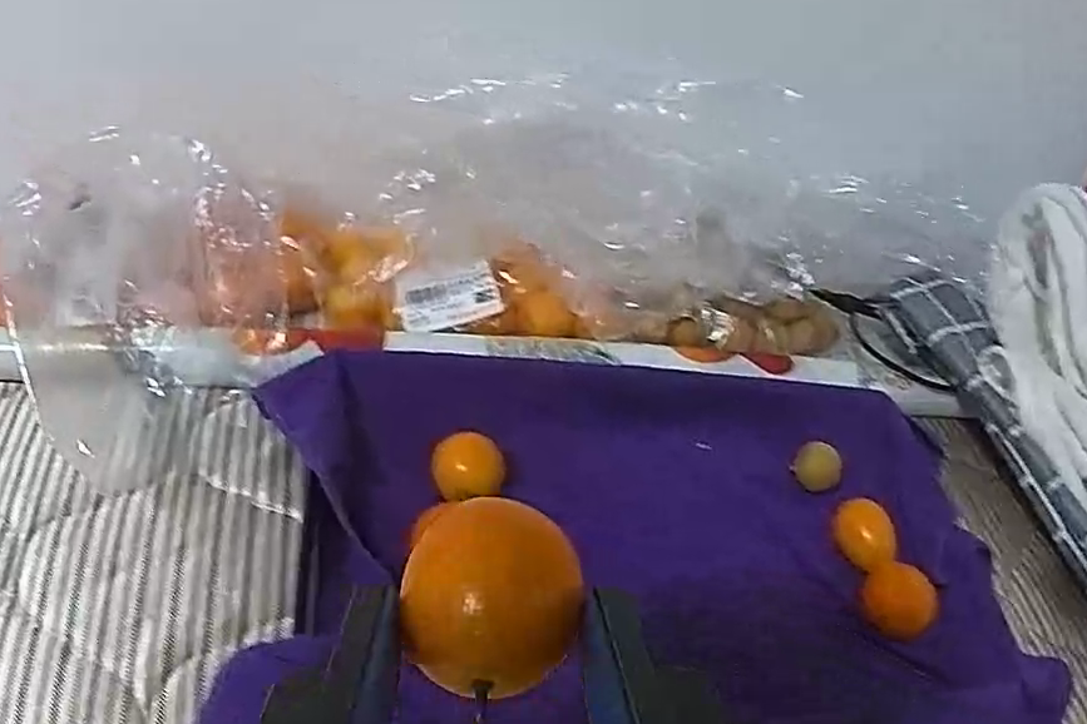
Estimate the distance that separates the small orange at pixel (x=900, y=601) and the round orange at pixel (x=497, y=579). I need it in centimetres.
Around 28.6 centimetres

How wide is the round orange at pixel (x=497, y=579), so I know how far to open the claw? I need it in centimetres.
Around 2.8 centimetres

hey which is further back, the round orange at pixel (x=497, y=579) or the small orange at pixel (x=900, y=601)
The small orange

